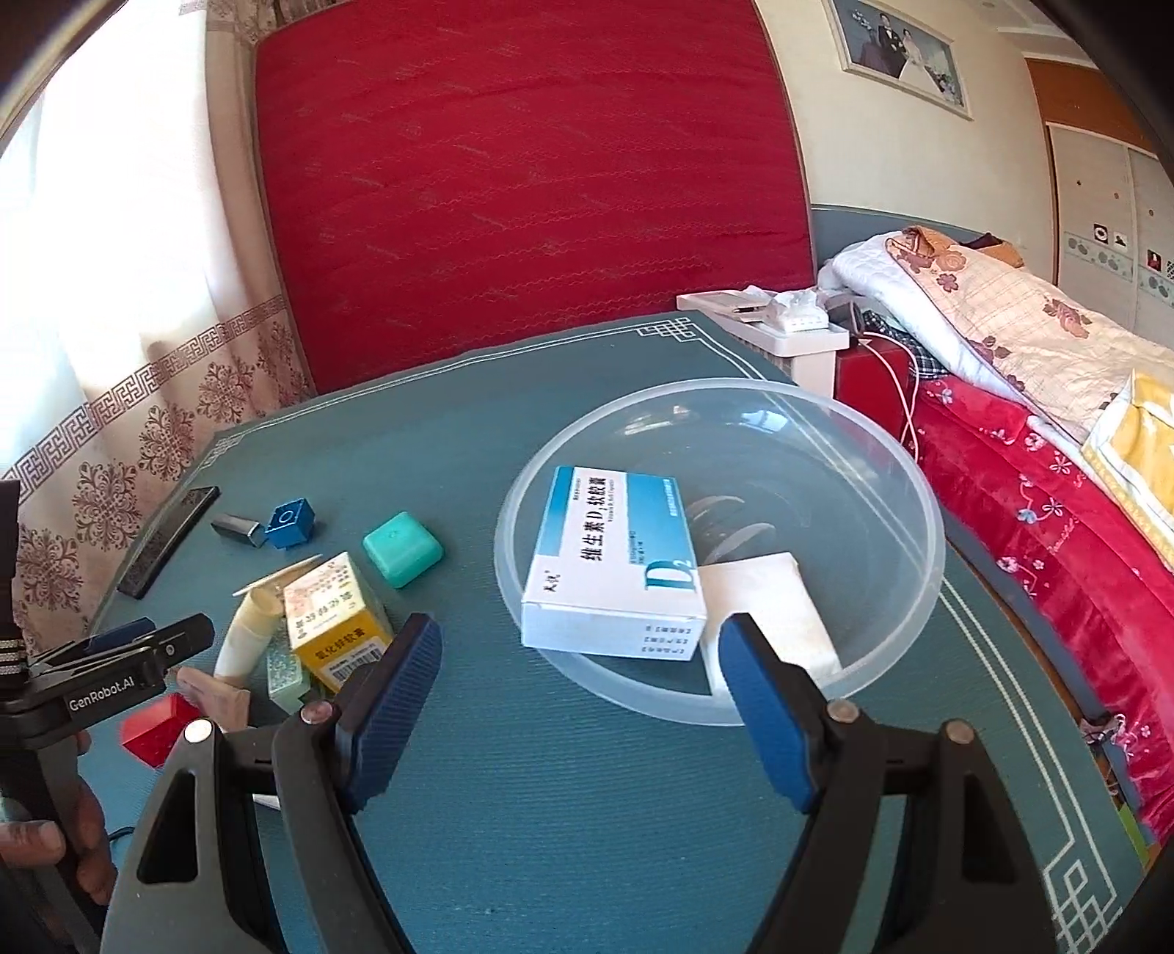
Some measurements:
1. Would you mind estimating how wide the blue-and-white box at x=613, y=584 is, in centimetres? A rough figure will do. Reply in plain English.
In reality, the blue-and-white box at x=613, y=584 is 6cm wide.
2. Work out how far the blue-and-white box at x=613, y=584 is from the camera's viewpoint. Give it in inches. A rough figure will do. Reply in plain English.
The blue-and-white box at x=613, y=584 lies at roughly 6in from the camera.
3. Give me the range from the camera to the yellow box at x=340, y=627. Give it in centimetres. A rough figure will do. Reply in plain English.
From the viewpoint of this photo, the yellow box at x=340, y=627 is 18cm away.
